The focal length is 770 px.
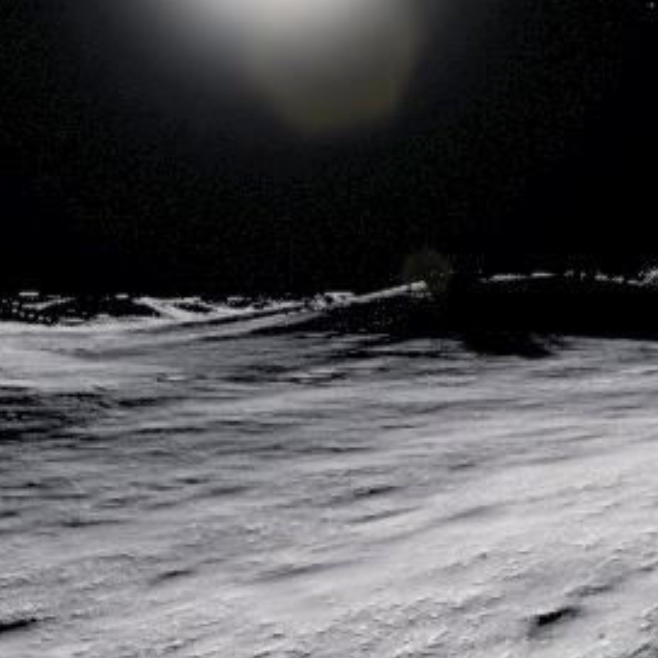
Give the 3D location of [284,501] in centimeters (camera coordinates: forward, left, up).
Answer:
(932, 47, -210)

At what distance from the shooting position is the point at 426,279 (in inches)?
1401

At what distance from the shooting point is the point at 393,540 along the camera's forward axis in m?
6.83

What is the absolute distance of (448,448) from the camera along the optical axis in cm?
1128

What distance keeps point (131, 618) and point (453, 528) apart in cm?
270

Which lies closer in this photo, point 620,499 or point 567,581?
point 567,581

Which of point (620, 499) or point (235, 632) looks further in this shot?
point (620, 499)

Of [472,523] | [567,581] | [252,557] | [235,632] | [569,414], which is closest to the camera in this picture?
[567,581]

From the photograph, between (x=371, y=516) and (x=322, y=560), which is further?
(x=371, y=516)

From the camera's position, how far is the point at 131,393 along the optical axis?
19584 millimetres

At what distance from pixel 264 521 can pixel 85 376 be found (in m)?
15.0

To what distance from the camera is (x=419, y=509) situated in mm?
8020

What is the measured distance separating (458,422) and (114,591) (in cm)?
799

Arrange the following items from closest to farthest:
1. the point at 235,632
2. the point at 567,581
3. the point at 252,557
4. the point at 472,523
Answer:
the point at 567,581 < the point at 235,632 < the point at 472,523 < the point at 252,557

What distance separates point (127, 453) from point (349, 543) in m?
7.13

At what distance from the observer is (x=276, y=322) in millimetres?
33210

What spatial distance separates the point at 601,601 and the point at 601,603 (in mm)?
36

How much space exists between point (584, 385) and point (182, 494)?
9664 millimetres

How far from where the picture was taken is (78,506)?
414 inches

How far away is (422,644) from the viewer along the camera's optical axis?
13.9 ft

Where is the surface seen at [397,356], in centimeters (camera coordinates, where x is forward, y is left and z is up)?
(2338, -221, -96)

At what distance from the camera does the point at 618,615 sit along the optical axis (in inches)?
154

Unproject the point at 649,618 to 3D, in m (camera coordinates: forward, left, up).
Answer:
(3.77, -1.69, -1.54)
